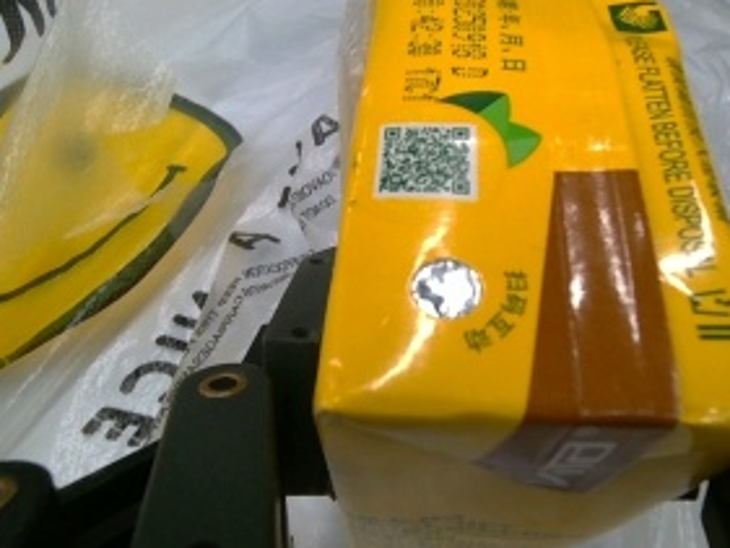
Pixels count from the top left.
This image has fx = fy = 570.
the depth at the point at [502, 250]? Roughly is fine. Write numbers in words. six centimetres
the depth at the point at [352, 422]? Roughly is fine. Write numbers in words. six centimetres
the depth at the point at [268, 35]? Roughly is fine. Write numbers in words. twenty-two centimetres
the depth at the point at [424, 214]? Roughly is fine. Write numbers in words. seven centimetres
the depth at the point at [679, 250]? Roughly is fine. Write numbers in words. six centimetres
